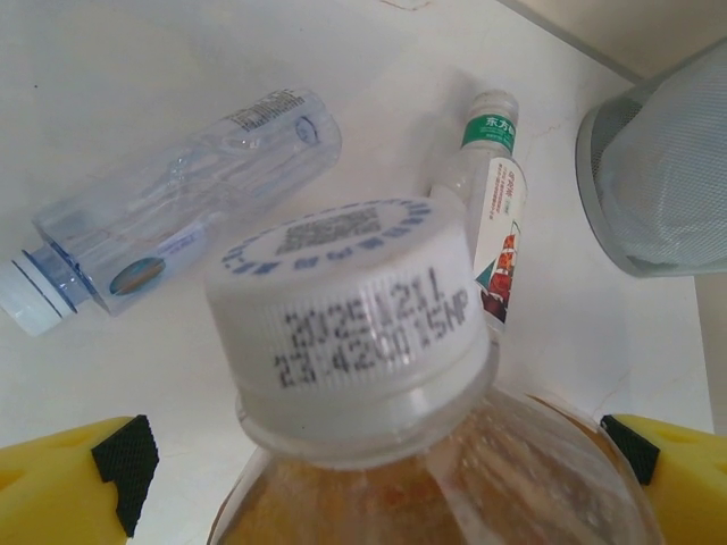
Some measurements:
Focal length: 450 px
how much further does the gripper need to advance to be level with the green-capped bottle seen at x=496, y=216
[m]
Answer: Approximately 0.215 m.
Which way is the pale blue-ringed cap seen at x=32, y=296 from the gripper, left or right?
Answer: Pretty sure it's left.
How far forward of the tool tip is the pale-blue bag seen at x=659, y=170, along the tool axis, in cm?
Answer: I'd say 33.6 cm.
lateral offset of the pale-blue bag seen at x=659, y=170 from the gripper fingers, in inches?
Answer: Maybe 10.4 in to the right.
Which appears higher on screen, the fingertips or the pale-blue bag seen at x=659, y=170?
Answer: In the picture, the pale-blue bag seen at x=659, y=170 appears higher than the fingertips.
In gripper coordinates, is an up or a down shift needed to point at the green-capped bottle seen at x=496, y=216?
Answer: The gripper should go down.
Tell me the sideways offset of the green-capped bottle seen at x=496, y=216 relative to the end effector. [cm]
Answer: It comes to 8.5 cm to the right.
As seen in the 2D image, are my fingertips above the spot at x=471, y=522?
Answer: Yes.
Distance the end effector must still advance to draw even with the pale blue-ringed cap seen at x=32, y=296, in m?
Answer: That'd be 0.083 m.
